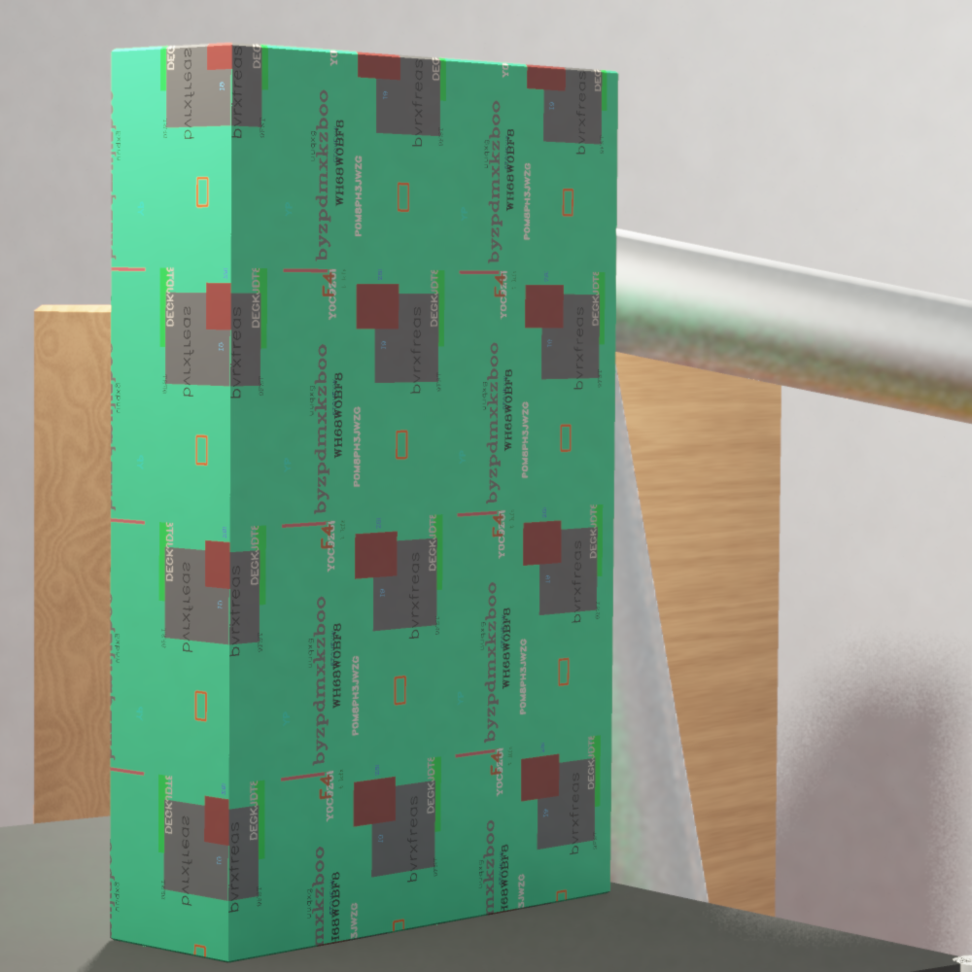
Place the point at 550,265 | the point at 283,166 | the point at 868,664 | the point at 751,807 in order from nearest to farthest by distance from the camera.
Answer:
1. the point at 283,166
2. the point at 550,265
3. the point at 751,807
4. the point at 868,664

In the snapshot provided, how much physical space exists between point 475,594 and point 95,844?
0.795ft

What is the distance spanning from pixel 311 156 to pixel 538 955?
0.889ft

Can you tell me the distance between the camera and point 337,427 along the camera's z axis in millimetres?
1172

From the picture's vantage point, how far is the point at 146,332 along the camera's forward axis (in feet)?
3.813

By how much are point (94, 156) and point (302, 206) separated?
3510 mm

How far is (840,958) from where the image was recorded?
45.79 inches

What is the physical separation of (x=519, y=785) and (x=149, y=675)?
5.95 inches

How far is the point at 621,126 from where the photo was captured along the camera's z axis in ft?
13.513

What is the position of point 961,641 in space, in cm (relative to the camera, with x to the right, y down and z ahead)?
(51.8, 16.9, 387.6)

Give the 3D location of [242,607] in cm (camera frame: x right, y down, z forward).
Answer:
(-7.8, 3.9, 114.4)

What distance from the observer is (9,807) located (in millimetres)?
4763

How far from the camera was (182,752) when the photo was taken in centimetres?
115.8

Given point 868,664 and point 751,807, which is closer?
point 751,807

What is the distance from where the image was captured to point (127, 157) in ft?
3.823

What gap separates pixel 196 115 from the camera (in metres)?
1.142

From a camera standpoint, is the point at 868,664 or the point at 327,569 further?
the point at 868,664

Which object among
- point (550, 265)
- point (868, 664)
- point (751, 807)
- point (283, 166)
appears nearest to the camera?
point (283, 166)

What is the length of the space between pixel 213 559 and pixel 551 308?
17.3cm

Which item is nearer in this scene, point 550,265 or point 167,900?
point 167,900

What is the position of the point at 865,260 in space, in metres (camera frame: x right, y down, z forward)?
(0.419, -0.248, 3.930)

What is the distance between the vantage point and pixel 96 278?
182.17 inches

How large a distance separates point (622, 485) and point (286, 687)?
1.108ft
